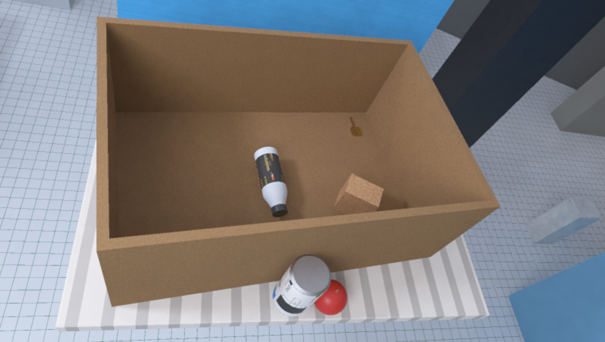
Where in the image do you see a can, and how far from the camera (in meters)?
(301, 285), 0.616 meters

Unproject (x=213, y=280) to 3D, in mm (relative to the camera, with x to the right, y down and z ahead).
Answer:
(-139, 171, 649)

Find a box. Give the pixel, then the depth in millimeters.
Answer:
(358,197), 800 millimeters

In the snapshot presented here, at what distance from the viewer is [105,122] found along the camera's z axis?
55.9cm

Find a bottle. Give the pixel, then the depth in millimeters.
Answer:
(272, 180), 792 millimeters

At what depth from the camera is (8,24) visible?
1.919m

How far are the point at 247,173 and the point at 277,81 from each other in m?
0.202

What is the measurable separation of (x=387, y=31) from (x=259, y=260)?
74.7 centimetres

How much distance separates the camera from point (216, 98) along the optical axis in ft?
2.847

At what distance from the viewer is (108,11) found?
7.053 feet

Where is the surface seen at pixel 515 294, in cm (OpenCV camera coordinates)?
(94.1, 54.7, 183.9)

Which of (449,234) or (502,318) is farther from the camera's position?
(502,318)

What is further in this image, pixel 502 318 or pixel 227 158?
pixel 502 318

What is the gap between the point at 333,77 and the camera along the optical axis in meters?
0.900

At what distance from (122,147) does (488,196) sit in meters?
0.665

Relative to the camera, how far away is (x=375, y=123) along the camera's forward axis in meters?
1.004

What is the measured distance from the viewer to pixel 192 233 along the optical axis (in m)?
0.508

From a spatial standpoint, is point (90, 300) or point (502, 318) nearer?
point (90, 300)

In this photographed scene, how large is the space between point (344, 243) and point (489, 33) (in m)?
1.148

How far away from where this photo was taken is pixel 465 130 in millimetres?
1755
